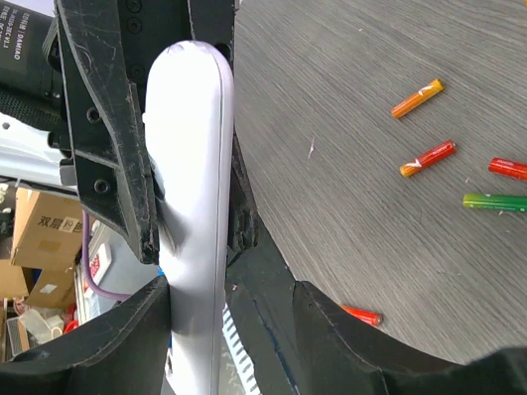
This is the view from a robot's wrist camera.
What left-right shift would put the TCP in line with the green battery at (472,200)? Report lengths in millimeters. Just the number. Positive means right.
+164
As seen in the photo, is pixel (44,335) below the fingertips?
yes
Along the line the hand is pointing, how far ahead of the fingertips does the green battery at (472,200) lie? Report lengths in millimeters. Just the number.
110
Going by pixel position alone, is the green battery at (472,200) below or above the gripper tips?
above
